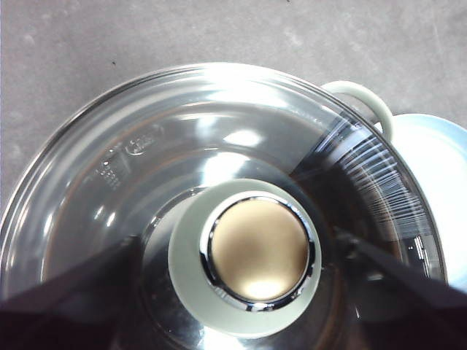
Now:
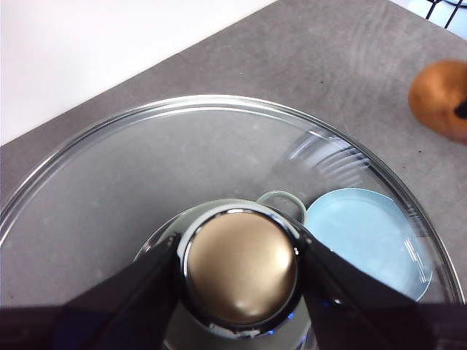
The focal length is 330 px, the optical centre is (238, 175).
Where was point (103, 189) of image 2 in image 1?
[49, 18]
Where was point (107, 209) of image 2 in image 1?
[50, 51]
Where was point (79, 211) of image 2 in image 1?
[4, 43]
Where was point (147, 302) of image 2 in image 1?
on the gripper
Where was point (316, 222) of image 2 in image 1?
hidden
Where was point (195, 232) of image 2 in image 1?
moved
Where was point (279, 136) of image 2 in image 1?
[339, 14]
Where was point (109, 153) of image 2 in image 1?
out of view
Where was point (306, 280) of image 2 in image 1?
on the gripper
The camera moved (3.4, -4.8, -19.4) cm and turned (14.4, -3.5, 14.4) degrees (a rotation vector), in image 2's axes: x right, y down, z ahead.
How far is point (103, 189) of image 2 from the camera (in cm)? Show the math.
Same point in image 1: (49, 18)
Lens distortion: small
With the camera's turn undone = (49, 18) rotated by (-14.4, 3.5, -14.4) degrees = (66, 156)
Parallax in x = 66 - 103 = -37 px
Pixels from centre = 66 - 238 = -172 px
Depth = (focal length * move right - pixels from centre * move ahead) / parallax = (330 * 3.4 - (-172) * (-19.4)) / (-37) = (1122 - 3336.8) / (-37) = -2214.8 / (-37) = 59.9 cm
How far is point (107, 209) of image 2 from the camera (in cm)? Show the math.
Same point in image 1: (50, 51)
Lens distortion: small
With the camera's turn undone = (50, 51) rotated by (-14.4, 3.5, -14.4) degrees = (70, 184)
Parallax in x = 70 - 107 = -37 px
Pixels from centre = 70 - 238 = -168 px
Depth = (focal length * move right - pixels from centre * move ahead) / parallax = (330 * 3.4 - (-168) * (-19.4)) / (-37) = (1122 - 3259.2) / (-37) = -2137.2 / (-37) = 57.8 cm
